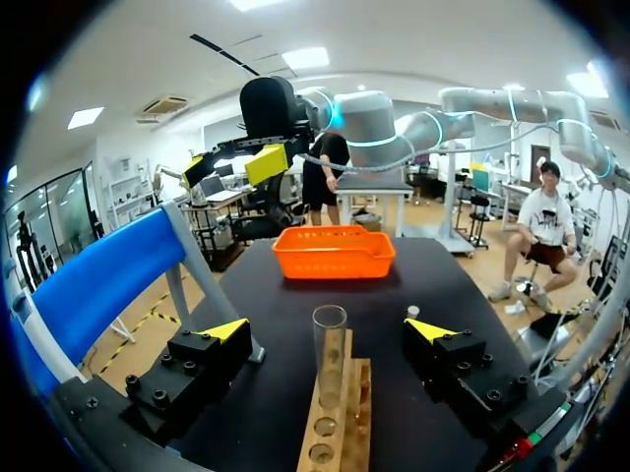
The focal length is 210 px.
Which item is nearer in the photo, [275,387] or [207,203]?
[275,387]

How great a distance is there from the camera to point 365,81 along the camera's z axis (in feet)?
9.563

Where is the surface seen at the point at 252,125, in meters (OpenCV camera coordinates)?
(-0.093, -0.154, 0.224)

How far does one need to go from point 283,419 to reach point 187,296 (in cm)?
194.5

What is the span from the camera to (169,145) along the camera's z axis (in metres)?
3.814

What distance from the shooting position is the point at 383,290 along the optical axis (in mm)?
462

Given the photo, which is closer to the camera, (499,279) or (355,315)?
(355,315)

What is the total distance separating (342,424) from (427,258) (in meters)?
0.542

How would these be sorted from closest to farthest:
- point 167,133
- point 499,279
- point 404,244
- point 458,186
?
point 404,244 → point 499,279 → point 458,186 → point 167,133

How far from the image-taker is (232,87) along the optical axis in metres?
2.711

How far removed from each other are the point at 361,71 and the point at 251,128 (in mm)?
3779

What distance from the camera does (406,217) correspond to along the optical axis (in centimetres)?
330.8

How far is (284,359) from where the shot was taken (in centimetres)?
30.7

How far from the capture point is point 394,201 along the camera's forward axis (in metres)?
4.286

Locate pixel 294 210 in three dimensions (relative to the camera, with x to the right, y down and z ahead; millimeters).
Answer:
(-297, -345, 2037)

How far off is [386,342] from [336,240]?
0.347 metres

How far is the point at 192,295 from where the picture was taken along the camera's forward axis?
1.683m

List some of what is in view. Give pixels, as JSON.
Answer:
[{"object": "rack", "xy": [339, 438]}, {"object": "tube", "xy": [329, 359]}]
